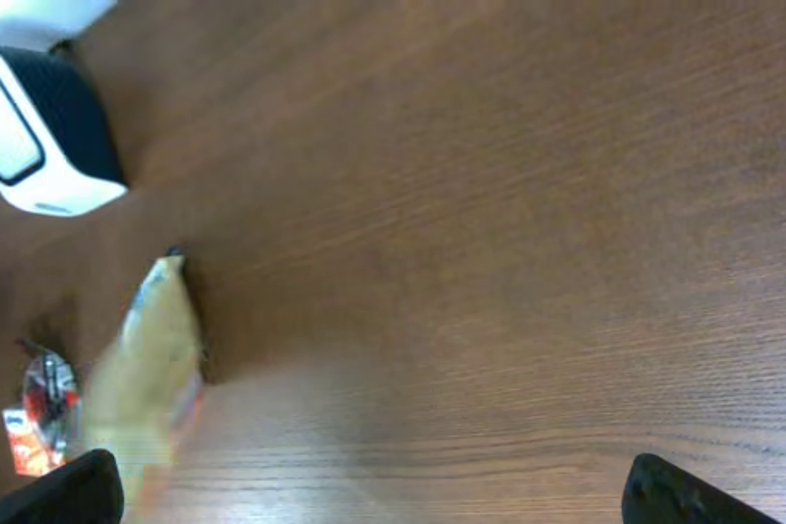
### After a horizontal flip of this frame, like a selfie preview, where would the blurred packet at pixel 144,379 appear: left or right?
Right.

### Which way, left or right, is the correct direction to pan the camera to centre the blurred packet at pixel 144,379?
Left.

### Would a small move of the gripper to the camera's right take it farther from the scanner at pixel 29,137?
Yes.

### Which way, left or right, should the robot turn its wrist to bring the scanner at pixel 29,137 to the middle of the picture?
Left.

